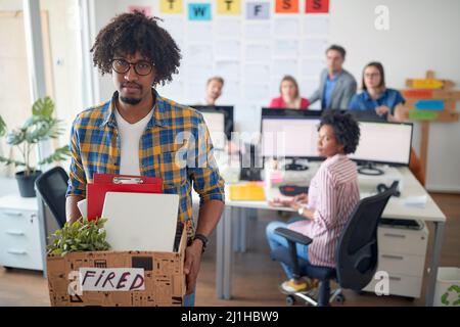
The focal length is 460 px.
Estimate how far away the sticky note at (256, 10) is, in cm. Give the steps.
Edge pixels: (246, 10), (270, 10)
Real span ~ 25.0 cm
Span in pixels = 270 - 246 = 24 px
Distance = focal length * real span / span in pixels = 460 * 25.0 / 24 = 479.2 cm
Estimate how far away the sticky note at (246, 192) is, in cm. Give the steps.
Edge pixels: (228, 190), (264, 191)
Real span ~ 23.0 cm
Span in pixels = sqrt((264 - 228)**2 + (191 - 190)**2) = 36 px
Distance = focal length * real span / span in pixels = 460 * 23.0 / 36 = 293.9 cm
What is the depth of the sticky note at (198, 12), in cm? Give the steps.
Edge pixels: (187, 12), (211, 12)
Real span ~ 25.3 cm
Span in pixels = 211 - 187 = 24 px
Distance = focal length * real span / span in pixels = 460 * 25.3 / 24 = 484.9 cm
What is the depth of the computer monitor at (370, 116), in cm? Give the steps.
Edge pixels: (351, 115), (386, 116)
Real span ~ 26.0 cm
Span in pixels = sqrt((386 - 351)**2 + (116 - 115)**2) = 35 px
Distance = focal length * real span / span in pixels = 460 * 26.0 / 35 = 341.7 cm
